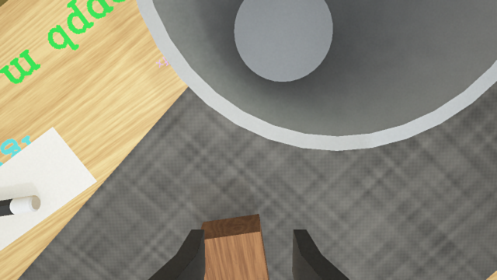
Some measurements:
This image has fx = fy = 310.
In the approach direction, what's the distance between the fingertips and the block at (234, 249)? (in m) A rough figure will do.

0.03 m.

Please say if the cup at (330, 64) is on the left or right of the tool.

Right.

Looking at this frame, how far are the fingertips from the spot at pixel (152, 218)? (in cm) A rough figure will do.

8 cm.

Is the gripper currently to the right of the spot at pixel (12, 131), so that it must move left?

Yes.

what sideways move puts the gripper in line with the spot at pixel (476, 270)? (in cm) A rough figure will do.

Right: 14 cm.

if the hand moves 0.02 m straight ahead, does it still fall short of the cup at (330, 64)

Yes.

